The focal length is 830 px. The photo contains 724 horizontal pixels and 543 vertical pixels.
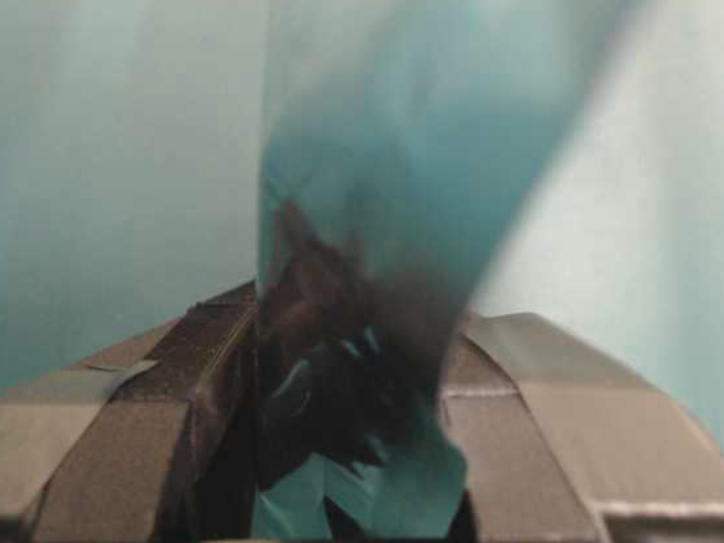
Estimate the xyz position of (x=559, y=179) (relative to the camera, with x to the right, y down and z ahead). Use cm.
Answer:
(4.9, -2.3, 20.7)

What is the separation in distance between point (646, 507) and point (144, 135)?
0.502ft

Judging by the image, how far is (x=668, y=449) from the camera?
7.4 centimetres

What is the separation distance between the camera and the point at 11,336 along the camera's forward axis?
0.17 m

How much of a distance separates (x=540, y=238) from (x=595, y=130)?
37 mm

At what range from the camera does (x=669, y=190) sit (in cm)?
20.9

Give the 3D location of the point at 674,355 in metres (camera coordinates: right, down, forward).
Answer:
(0.070, 0.019, 0.189)

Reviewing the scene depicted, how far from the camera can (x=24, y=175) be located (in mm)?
183

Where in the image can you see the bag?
[390,210]

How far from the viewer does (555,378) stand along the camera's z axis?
8.6cm

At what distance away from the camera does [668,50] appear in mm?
232

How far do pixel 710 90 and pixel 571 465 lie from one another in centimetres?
18.5

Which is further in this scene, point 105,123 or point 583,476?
point 105,123

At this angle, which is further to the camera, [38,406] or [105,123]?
[105,123]

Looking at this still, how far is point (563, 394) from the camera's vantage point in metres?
0.08

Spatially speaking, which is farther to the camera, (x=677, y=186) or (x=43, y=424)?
(x=677, y=186)

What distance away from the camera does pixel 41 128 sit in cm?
18.8
